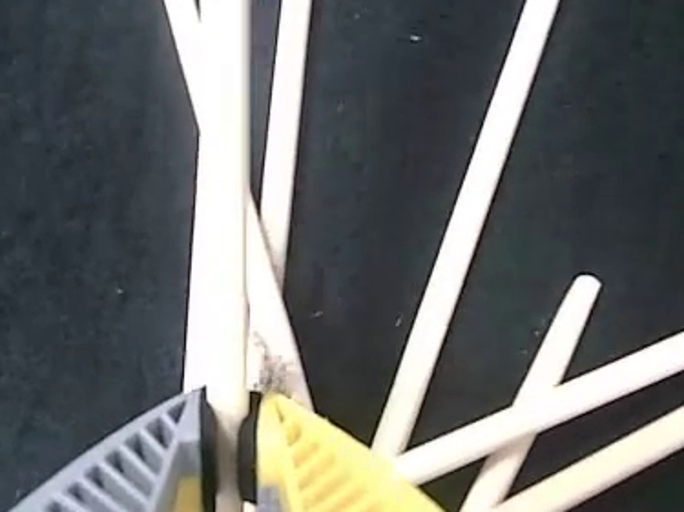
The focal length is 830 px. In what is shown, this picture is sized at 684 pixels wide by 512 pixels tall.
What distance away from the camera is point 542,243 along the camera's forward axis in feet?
0.533

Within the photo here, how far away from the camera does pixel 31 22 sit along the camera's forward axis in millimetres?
173

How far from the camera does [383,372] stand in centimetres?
15.6

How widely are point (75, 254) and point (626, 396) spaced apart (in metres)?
0.108

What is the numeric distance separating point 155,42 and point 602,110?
9.1 centimetres

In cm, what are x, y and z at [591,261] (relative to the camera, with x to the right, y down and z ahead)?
(4.7, 0.1, 16.2)

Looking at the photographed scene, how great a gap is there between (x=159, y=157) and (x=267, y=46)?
0.032 meters

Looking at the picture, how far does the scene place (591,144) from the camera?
0.547 ft

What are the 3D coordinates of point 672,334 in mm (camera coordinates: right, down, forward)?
(60, 15, 159)

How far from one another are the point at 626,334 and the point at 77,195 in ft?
0.358

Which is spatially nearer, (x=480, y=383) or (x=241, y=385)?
(x=241, y=385)

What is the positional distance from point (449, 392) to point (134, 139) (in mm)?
80

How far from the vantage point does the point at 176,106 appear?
16.9 cm

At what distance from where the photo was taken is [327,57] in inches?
6.72

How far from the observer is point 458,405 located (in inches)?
6.10

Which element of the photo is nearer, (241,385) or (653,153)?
(241,385)

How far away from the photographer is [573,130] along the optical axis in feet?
0.550

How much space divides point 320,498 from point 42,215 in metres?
0.091

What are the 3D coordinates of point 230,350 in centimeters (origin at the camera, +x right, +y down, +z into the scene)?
(-1.7, 1.4, 12.5)

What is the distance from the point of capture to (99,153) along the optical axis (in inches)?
6.56
